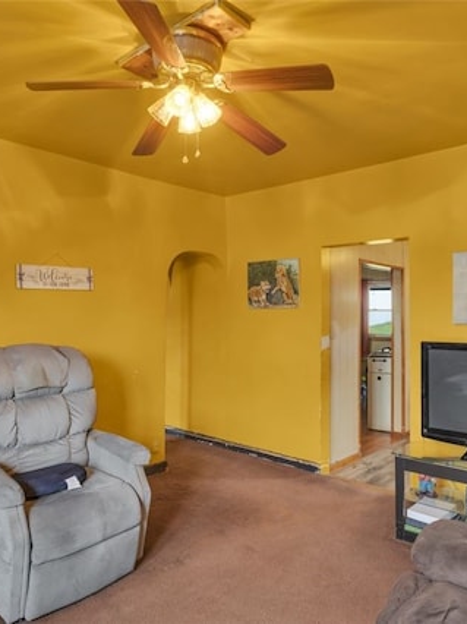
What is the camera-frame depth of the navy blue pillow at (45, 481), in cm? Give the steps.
Opposite edges: (20, 486), (87, 471)
Real span parallel to the image plane ≈ 35.8 cm
Apparent span = √((87 − 20)² + (486 − 471)²) = 69 px
Focal length ≈ 490 px
Distance = focal length × real span ÷ apparent span = 490 × 35.8 ÷ 69 = 254.2 cm
